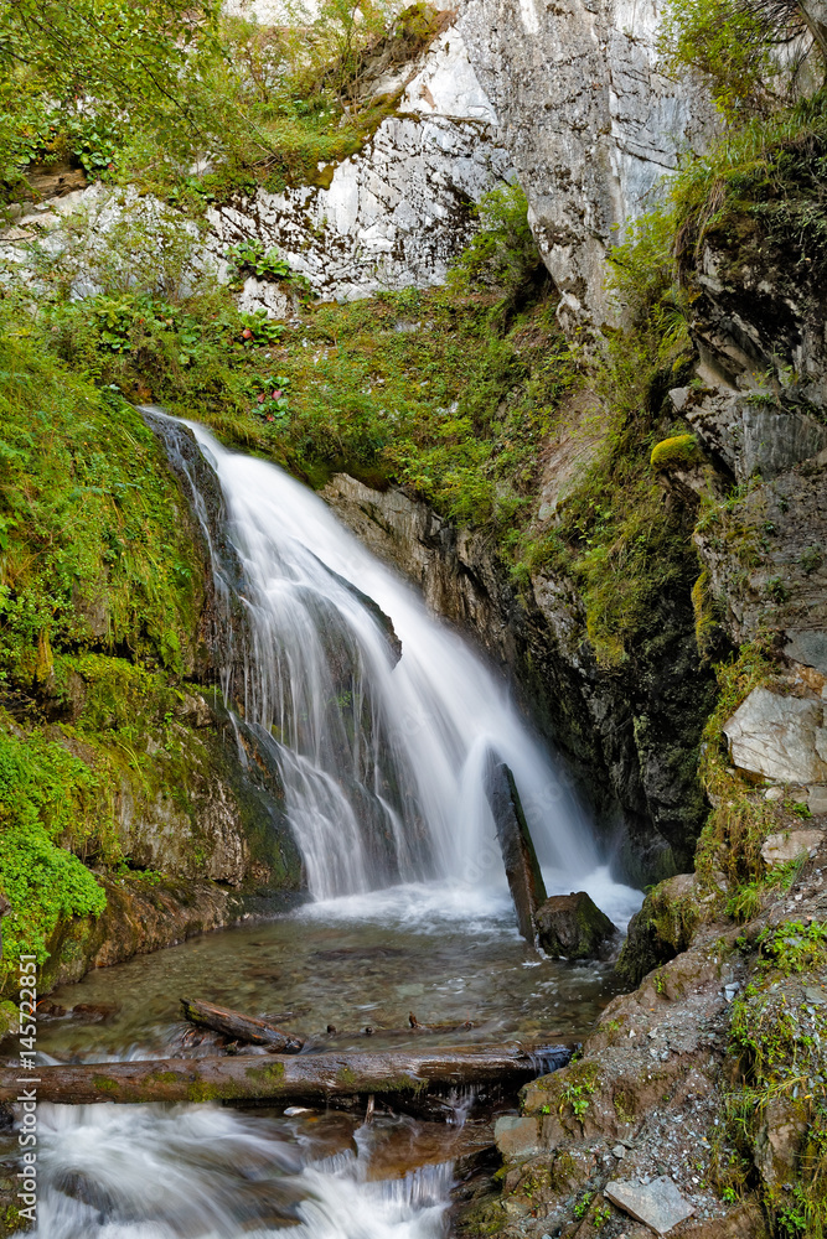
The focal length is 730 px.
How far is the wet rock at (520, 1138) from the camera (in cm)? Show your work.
Edges: (494, 1138), (538, 1138)
Real span ≈ 19.3 cm
Span in pixels = 538 − 494 = 44 px
Depth = focal length × real span / span in pixels = 730 × 19.3 / 44 = 320.2 cm
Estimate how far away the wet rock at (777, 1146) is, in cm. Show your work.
Edges: (790, 1099), (769, 1184)
Real span ≈ 30.6 cm
Span in pixels = √((790 − 769)² + (1184 − 1099)²) = 88 px
Depth = focal length × real span / span in pixels = 730 × 30.6 / 88 = 253.8 cm
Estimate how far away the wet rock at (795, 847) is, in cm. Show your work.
Edges: (761, 852), (823, 840)
Real span ≈ 32.7 cm
Span in pixels = √((823 − 761)² + (852 − 840)²) = 63 px
Depth = focal length × real span / span in pixels = 730 × 32.7 / 63 = 378.9 cm
